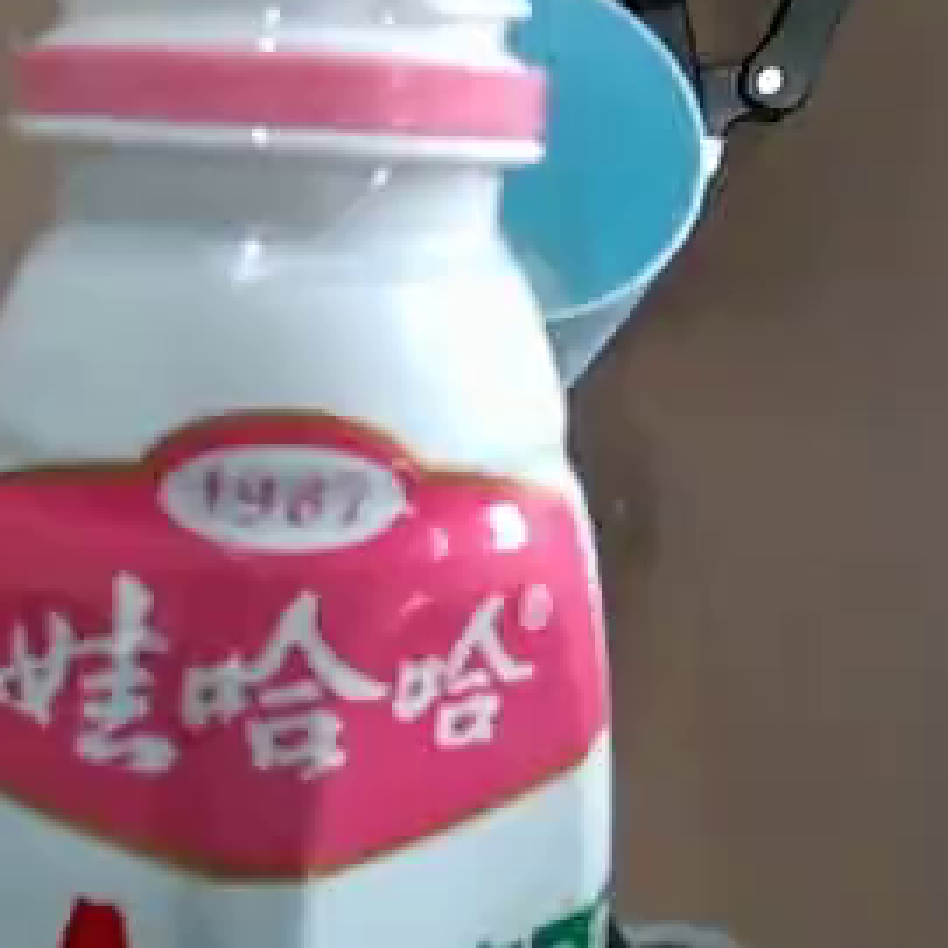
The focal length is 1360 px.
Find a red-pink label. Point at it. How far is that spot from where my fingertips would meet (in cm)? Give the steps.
Where the fingertips would meet: pixel (326, 848), depth ≈ 15.6 cm
Red-pink label: pixel (271, 648), depth ≈ 8.4 cm
Ahead = object depth - fingertip depth = 8.4 - 15.6 = -7.2 cm
Right of the fingertips ≈ 0.0 cm
Down from the fingertips ≈ -3.6 cm
Straight-line distance = √(ahead² + right² + down²) = √((-7.2)² + 0.0² + (-3.6)²) = 8.0 cm
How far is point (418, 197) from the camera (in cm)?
8.9
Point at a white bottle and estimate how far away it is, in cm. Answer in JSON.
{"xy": [239, 911], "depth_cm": 8.4}
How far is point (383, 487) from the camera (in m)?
0.09
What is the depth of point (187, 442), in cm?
8.6
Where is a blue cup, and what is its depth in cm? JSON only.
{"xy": [596, 215], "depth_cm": 25.2}
